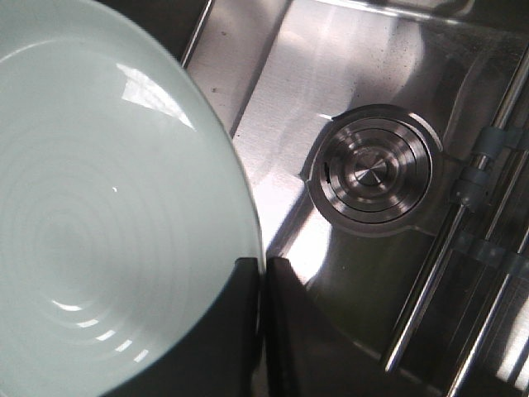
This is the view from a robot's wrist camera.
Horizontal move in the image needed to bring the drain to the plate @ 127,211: left.
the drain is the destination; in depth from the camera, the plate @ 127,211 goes farther
